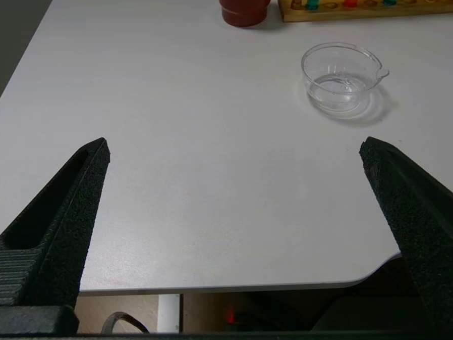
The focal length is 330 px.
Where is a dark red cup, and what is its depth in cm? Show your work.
Pixel: (238, 11)
Edges: (220, 2), (269, 2)
Apparent size = 269 − 220 = 49 px
Real size ≈ 7.2 cm
Depth = focal length × real size / apparent size = 330 × 7.2 / 49 = 48.5 cm
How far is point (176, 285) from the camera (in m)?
0.268
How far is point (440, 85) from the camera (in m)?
0.374
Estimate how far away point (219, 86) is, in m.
0.400
